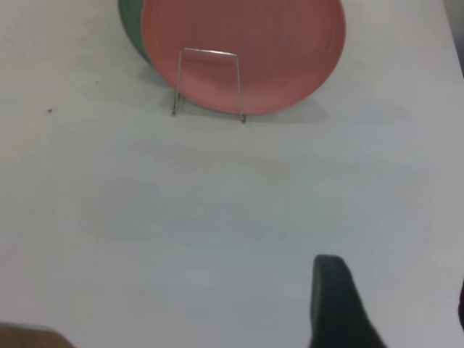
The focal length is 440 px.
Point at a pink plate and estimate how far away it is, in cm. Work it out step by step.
Pixel: (253, 43)
Edge pixels: (147, 60), (338, 60)
Size in the image = 338 - 147 = 191 px
Actual size ≈ 21.1 cm
Distance from the camera = focal length * actual size / size in the image = 440 * 21.1 / 191 = 48.6 cm
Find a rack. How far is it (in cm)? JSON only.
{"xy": [210, 51], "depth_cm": 51.5}
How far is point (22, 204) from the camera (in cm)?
46.7
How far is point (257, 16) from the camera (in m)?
0.493
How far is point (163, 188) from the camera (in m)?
0.485
